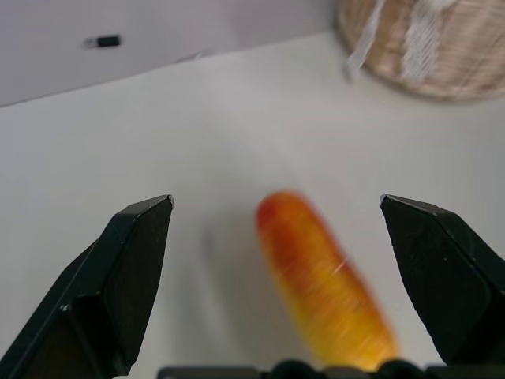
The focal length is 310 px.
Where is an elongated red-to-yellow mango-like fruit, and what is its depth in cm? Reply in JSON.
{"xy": [341, 321], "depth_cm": 15.6}
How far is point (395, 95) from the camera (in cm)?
29.2
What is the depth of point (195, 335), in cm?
18.3
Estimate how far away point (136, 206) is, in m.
0.086
